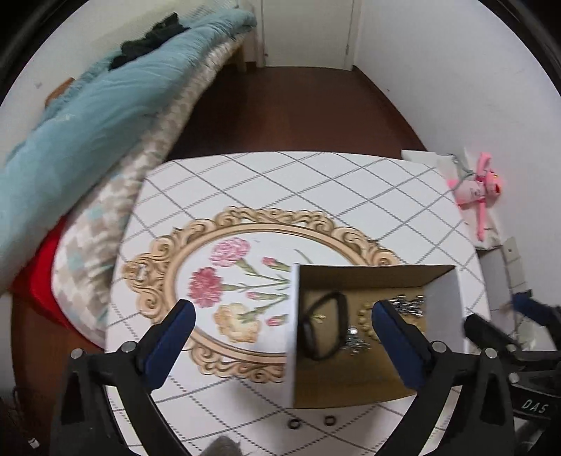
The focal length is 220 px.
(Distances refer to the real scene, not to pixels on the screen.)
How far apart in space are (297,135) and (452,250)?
0.969m

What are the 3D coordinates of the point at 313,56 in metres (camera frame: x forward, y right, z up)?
(1.491, 0.304, 1.725)

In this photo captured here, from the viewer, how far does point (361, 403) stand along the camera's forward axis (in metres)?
0.121

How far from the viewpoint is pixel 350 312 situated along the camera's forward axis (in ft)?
0.722

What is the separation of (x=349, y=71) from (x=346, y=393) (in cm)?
237.6

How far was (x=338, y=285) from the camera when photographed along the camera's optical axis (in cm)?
21.5

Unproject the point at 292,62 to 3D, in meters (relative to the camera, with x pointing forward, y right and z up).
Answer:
(1.553, 0.101, 1.683)

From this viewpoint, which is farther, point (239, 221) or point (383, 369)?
point (239, 221)

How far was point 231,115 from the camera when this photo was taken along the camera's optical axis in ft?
3.699

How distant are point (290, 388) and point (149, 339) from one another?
109 mm

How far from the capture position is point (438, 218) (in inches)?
11.04

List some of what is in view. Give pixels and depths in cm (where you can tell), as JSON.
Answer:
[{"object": "white diamond-pattern cloth", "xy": [316, 186], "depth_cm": 30.3}, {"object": "black band bracelet", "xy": [324, 328]}]

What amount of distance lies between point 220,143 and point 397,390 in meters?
1.143

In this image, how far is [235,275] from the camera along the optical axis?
0.799ft

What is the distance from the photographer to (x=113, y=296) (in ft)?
0.734

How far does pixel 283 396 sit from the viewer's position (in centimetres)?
18.1

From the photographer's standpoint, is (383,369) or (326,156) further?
(326,156)
